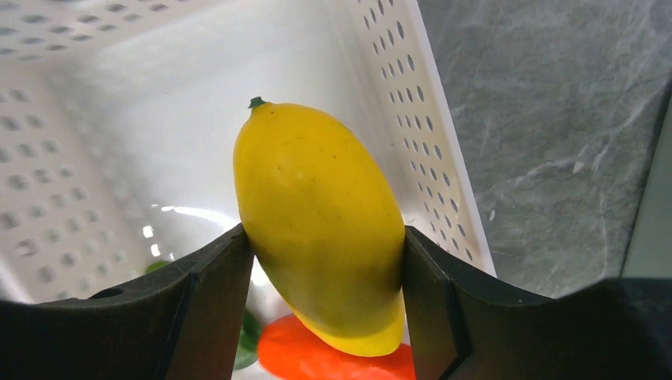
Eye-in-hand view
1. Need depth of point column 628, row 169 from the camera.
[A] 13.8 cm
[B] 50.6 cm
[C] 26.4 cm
C
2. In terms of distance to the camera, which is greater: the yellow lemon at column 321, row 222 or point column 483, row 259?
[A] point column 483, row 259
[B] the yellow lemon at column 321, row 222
A
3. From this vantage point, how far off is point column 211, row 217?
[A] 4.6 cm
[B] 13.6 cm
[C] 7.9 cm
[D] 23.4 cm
D
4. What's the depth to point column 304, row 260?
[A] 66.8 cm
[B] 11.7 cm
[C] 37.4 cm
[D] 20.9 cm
B
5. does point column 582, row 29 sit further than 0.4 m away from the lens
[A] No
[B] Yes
A
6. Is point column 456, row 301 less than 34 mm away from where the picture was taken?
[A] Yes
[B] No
B
